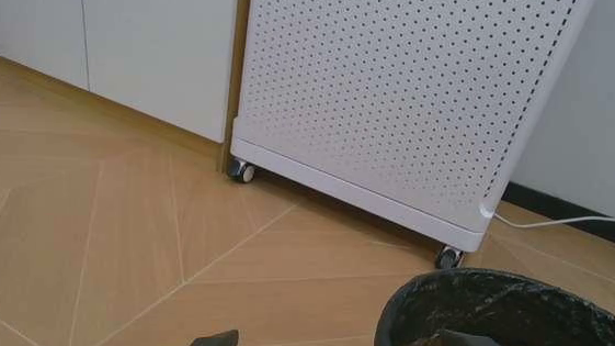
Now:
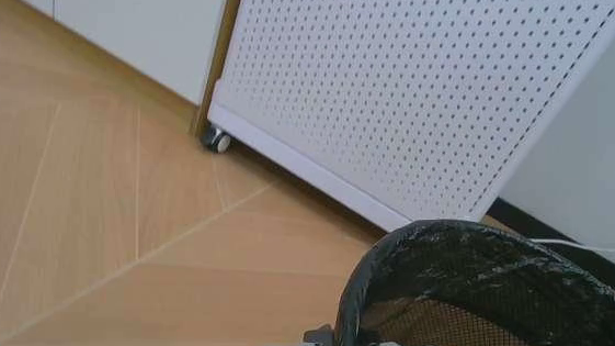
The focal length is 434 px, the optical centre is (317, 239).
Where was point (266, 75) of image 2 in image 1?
[277, 104]
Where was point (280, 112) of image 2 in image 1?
[294, 136]
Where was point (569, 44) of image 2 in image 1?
[546, 25]
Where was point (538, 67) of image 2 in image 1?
[522, 51]
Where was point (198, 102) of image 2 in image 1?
[221, 140]
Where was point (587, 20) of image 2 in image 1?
[558, 0]
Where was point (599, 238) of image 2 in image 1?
out of view
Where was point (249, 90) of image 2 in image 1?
[263, 121]
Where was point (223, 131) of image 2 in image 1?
[246, 162]
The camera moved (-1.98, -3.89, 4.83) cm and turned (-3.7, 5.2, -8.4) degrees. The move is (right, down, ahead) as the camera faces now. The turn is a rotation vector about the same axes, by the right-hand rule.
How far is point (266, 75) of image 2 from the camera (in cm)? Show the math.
Same point in image 1: (277, 104)
Lens distortion: small
With the camera's turn undone = (277, 104) rotated by (3.7, -5.2, 8.4) degrees = (259, 64)
Parallax in y = 64 − 75 = -11 px
Pixels from centre = 64 − 239 = -175 px
Depth = (focal length × move down − pixels from centre × move ahead) / parallax = (434 × (-3.89) − (-175) × 4.83) / (-11) = (-1688.26 − (-845.25)) / (-11) = -843.01 / (-11) = 76.6 cm
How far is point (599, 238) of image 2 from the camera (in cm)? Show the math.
Same point in image 1: out of view, so can't triangulate
Depth ≈ 108.2 cm
